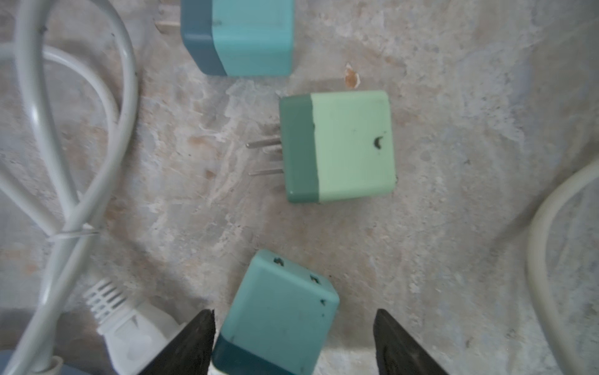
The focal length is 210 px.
**Question:** Tell me the distance between the spot at pixel (364, 102) and the spot at pixel (407, 265).
Options: 7.9 cm | 4.7 cm
**Answer:** 7.9 cm

**Question:** Tell me the distance between the spot at pixel (332, 34) and the spot at pixel (535, 97).
Options: 1.2 cm | 2.5 cm | 5.2 cm | 10.8 cm
**Answer:** 10.8 cm

**Question:** Tell me the distance between the spot at pixel (301, 195) and the spot at pixel (278, 49).
Options: 11.5 cm | 5.8 cm | 8.1 cm | 4.1 cm
**Answer:** 5.8 cm

